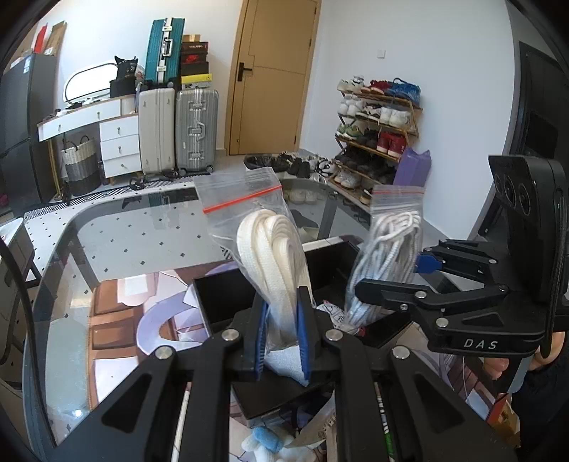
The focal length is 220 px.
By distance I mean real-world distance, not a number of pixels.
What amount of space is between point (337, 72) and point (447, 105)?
123.5cm

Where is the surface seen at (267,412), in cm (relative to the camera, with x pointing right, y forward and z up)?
(-0.9, 9.3, -9.9)

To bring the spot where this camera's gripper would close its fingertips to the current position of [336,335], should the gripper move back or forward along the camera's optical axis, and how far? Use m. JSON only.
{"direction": "back", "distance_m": 0.052}

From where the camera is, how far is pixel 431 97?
41.85 inches

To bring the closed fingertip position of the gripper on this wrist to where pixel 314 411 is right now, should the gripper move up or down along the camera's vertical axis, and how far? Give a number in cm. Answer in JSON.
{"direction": "down", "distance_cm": 12.0}

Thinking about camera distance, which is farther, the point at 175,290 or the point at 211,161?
the point at 211,161

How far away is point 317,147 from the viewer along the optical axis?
2.346 m

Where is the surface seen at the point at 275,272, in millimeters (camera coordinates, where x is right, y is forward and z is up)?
(-4, 108, -18)

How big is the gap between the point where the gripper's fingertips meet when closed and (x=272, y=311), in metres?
0.024

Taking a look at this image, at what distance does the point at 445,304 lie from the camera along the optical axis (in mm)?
93

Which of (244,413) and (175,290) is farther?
(175,290)

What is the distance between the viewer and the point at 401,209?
13.9 centimetres

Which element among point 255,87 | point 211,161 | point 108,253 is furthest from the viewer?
point 255,87

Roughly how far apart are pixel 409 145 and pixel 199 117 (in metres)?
1.603

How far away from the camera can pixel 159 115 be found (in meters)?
1.284

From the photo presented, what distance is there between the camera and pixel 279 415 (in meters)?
0.140

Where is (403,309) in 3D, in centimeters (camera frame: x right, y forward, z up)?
(7.6, 11.8, -4.6)

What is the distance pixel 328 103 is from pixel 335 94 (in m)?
0.147

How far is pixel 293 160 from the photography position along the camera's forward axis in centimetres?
204.1

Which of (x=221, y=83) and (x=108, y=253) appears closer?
(x=108, y=253)

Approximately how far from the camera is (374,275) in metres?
0.140

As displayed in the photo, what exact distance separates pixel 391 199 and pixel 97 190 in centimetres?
206.0

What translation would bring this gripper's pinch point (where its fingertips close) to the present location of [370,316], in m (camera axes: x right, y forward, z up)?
(0.068, 0.024, -0.029)

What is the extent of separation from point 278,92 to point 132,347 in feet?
8.454

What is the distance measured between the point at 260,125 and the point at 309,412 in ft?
8.321

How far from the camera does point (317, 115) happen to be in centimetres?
220.6

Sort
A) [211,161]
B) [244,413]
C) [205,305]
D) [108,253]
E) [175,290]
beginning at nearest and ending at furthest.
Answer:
[244,413] → [205,305] → [175,290] → [108,253] → [211,161]
